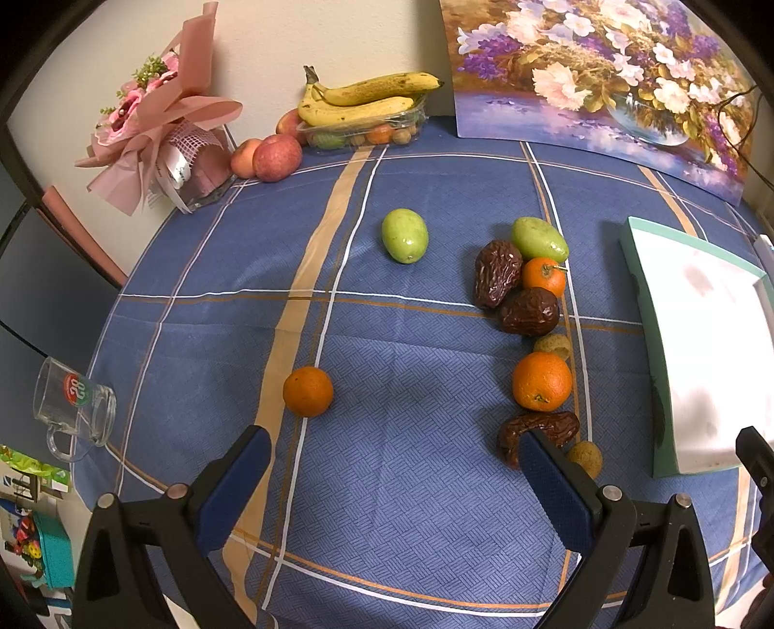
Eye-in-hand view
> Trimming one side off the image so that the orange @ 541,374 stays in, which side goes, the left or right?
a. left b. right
a.
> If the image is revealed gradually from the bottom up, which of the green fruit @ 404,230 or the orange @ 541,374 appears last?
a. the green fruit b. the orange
a.
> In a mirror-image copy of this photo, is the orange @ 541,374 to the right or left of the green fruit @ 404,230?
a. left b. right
a.
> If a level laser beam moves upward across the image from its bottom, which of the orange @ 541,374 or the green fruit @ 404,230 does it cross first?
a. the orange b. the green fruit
a.
